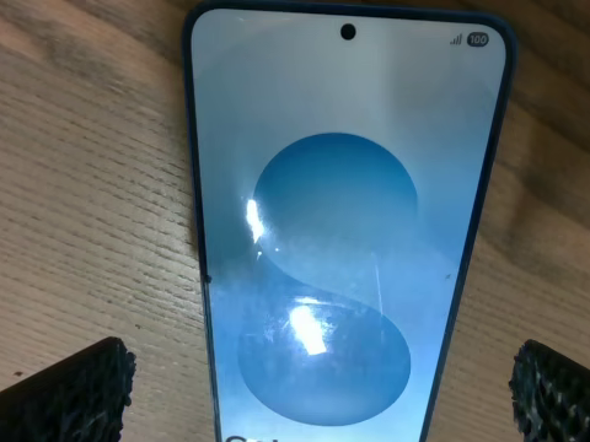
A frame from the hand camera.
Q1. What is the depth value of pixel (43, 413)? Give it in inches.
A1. ~2.8 in

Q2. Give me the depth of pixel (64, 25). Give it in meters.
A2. ~0.103 m

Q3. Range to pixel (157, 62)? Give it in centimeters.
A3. ~10.4 cm

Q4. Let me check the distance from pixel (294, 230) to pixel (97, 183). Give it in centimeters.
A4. ~5.9 cm

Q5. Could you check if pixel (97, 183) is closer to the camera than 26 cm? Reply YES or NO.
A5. YES

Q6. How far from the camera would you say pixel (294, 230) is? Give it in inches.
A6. ~4.3 in

